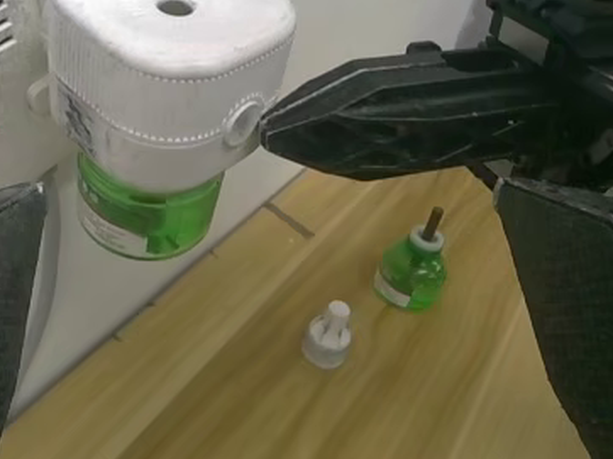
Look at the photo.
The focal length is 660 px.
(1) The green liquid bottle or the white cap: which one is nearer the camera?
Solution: green liquid bottle
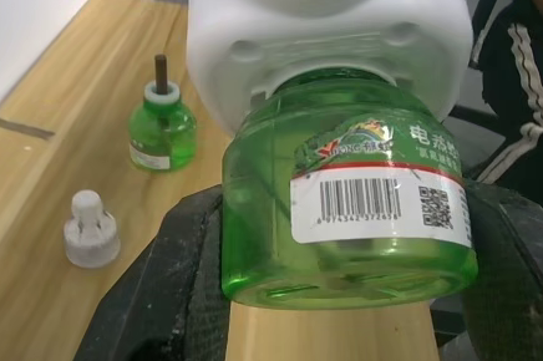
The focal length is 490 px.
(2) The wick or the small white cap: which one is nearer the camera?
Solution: small white cap
